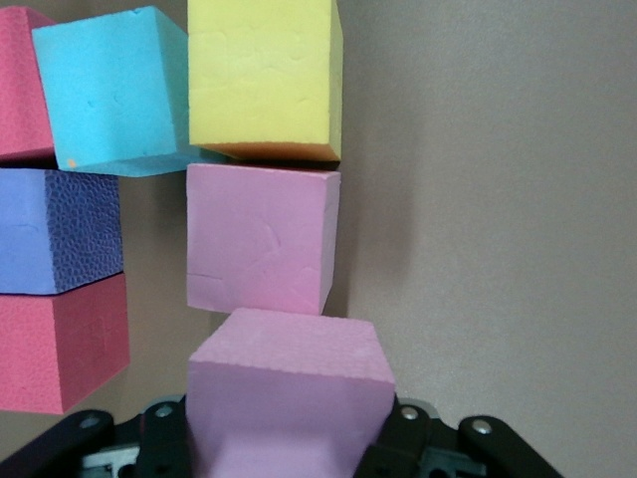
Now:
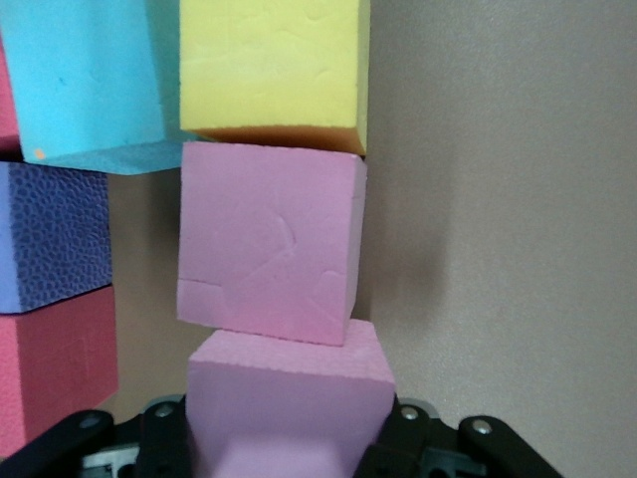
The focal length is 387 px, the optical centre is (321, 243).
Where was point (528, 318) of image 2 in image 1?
[474, 294]
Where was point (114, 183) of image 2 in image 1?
[124, 184]
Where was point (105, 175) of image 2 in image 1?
[116, 177]
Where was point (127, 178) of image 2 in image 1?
[135, 179]
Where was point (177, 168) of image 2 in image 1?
[181, 176]
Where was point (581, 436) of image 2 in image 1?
[516, 389]
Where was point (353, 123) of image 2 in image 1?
[327, 141]
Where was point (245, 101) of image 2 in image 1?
[241, 122]
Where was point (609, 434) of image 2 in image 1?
[537, 386]
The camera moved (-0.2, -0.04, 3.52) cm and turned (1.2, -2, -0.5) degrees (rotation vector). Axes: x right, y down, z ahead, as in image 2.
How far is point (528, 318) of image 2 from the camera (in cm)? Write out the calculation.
In image 1: (474, 294)
Lens distortion: small
Without the rotation = (474, 294) rotated by (-1.2, 2, 0.5) degrees = (490, 304)
Disparity in x = 490 - 528 = -38 px
Pixels from centre = 490 - 321 = 169 px
Depth = (focal length * move right - pixels from centre * move ahead) / disparity = (387 * (-0.2) - 169 * 3.52) / (-38) = (-77.4 - 594.88) / (-38) = -672.28 / (-38) = 17.7 cm
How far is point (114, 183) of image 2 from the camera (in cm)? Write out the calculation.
In image 1: (124, 184)
Lens distortion: small
Without the rotation = (124, 184) rotated by (-1.2, 2, 0.5) degrees = (142, 192)
Disparity in x = 142 - 114 = 28 px
Pixels from centre = 142 - 321 = -179 px
Depth = (focal length * move right - pixels from centre * move ahead) / disparity = (387 * (-0.2) - (-179) * 3.52) / 28 = (-77.4 - (-630.08)) / 28 = 552.68 / 28 = 19.7 cm
